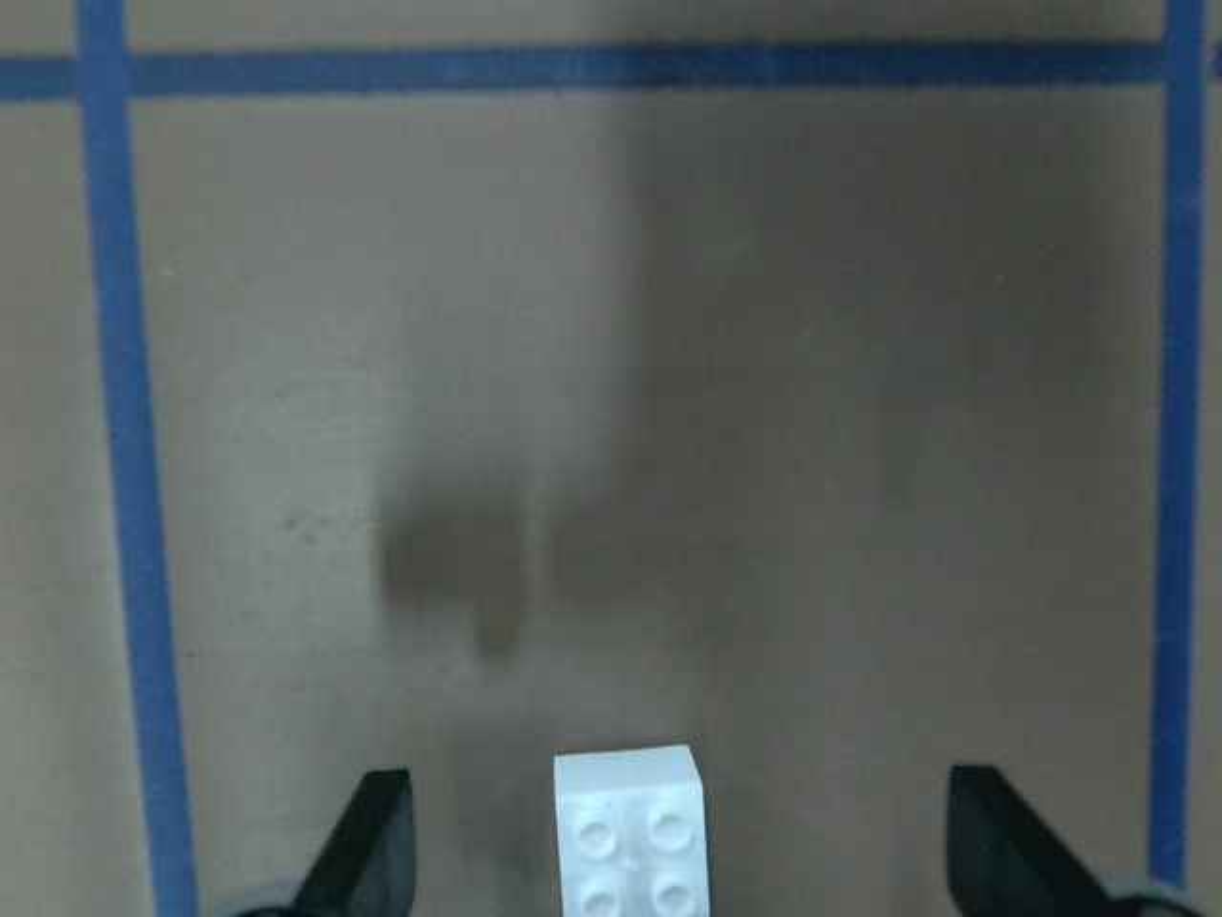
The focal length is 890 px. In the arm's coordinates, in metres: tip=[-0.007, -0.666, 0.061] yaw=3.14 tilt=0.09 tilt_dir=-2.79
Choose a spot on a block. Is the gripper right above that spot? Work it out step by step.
Block: at (631, 807)
Where the gripper would land: (648, 677)
Gap right in the picture ≈ -0.007 m
Gap up in the picture ≈ -0.022 m
Picture right, in the arm's axes = (cos(yaw), sin(yaw)) = (cos(3.14), sin(3.14)) = (-1.000, 0.002)
Picture up, in the arm's axes = (-sin(yaw), cos(yaw)) = (-0.002, -1.000)
Move = gap right × picture right + gap up × picture up = -0.007 × (-1.000, 0.002) + (-0.022) × (-0.002, -1.000) = (0.007, 0.022) m
New position = tip + move = (-0.007, -0.666) + (0.007, 0.022) = (0.000, -0.644) m
Length of the move = √(0.007² + 0.022²) = 0.023 m
Lined up (within 0.02 m)? 0.023 ≥ 0.02, so no
